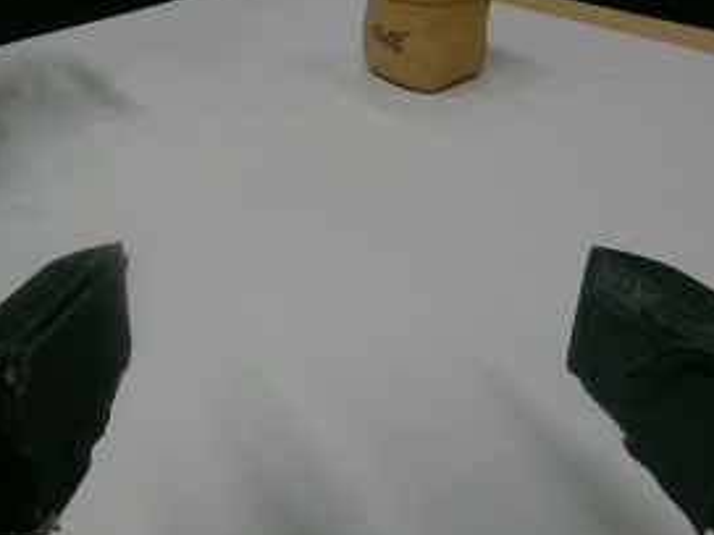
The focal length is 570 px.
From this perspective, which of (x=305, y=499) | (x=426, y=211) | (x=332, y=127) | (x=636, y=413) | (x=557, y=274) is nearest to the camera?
(x=636, y=413)

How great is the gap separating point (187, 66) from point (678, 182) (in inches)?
13.54

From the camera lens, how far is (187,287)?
246 millimetres

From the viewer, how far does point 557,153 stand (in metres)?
0.32

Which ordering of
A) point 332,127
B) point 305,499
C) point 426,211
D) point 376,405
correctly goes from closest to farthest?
point 305,499 < point 376,405 < point 426,211 < point 332,127

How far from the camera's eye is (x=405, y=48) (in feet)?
1.20

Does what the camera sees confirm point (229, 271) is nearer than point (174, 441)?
No

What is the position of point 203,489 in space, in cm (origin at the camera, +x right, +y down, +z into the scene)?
(-4.8, 7.0, 17.6)

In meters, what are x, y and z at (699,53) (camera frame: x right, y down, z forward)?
(0.229, -0.144, 0.406)

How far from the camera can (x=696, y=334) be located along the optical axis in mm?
75

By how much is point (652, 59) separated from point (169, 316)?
364 millimetres

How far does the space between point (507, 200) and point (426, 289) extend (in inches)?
3.01

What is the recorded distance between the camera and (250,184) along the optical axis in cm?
30.7

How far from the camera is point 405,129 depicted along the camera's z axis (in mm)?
345

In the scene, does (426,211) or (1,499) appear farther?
(426,211)

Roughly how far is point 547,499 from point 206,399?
0.374 ft

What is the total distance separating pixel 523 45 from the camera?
17.10 inches

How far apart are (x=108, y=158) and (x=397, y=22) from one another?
0.20 meters

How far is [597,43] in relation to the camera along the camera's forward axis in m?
0.43

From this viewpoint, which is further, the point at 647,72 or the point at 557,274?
the point at 647,72

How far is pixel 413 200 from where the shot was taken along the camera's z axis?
0.29 meters

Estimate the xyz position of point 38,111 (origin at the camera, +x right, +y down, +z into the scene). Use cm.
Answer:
(-23.3, -11.4, 39.0)

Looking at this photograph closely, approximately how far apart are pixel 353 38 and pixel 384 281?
0.965 ft
